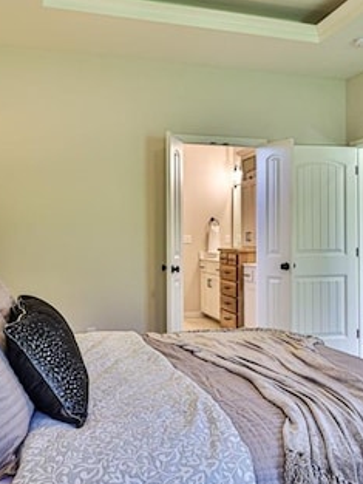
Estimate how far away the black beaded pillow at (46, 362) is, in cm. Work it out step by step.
Endpoints: (18, 296), (79, 428)
Actual span ≈ 42.3 cm
Span in the image = √((79 − 18)² + (428 − 296)²) = 145 px
Focal length ≈ 480 px
Distance = focal length × actual span ÷ span in the image = 480 × 42.3 ÷ 145 = 140.0 cm
